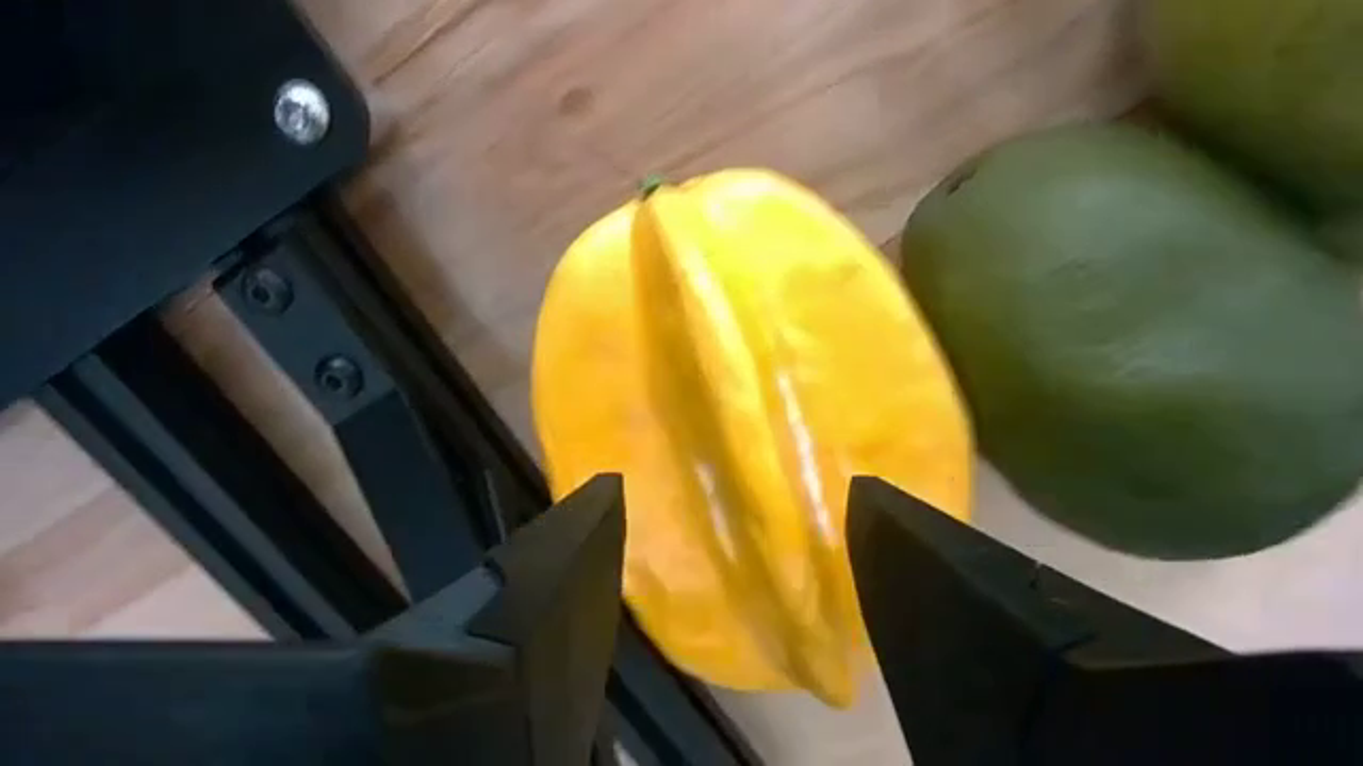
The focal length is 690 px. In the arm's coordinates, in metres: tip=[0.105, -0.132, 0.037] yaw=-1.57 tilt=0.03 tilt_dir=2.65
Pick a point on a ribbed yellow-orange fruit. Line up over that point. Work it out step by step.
Ribbed yellow-orange fruit: pixel (746, 384)
Where the gripper would land: (746, 484)
Offset right in the picture ≈ 0.000 m
Offset up in the picture ≈ 0.017 m
Picture right, in the arm's axes = (cos(yaw), sin(yaw)) = (cos(-1.57), sin(-1.57)) = (0.001, -1.000)
Picture up, in the arm's axes = (-sin(yaw), cos(yaw)) = (1.000, 0.001)
Move = offset right × picture right + offset up × picture up = 0.000 × (0.001, -1.000) + 0.017 × (1.000, 0.001) = (0.017, 0.000) m
New position = tip + move = (0.105, -0.132) + (0.017, 0.000) = (0.122, -0.132) m
Distance to move = √(0.017² + 0.000²) = 0.017 m
Already lined up (within 0.02 m)? 0.017 < 0.02, so yes
